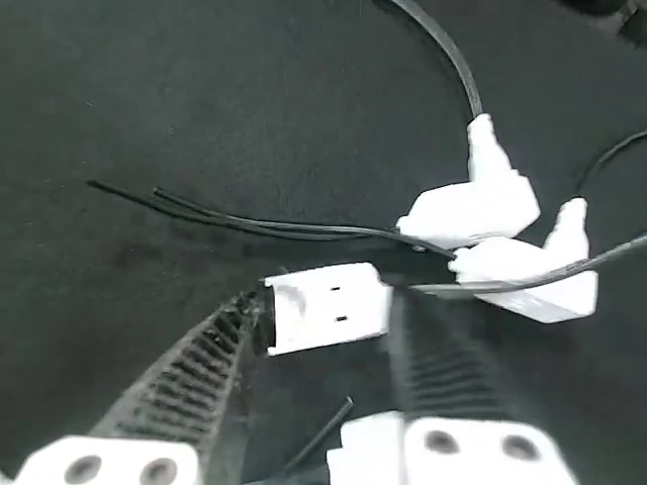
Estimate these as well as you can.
The picture puts the point at (462, 175) at a depth of 9.0 in.
The picture puts the point at (186, 435) at a depth of 3.2 in.
In camera coordinates, the point at (349, 49) has a depth of 9.5 in.
From where the picture was taken, the point at (468, 18) is about 10.0 in away.
The z-distance from the camera to the point at (126, 40) is 9.0 in.
The vector from the point at (468, 18) to the point at (98, 110) has a length of 7.9 in.
The estimated depth of the point at (98, 110) from the camera is 8.5 in.
The point at (17, 82) is at a depth of 8.5 in.
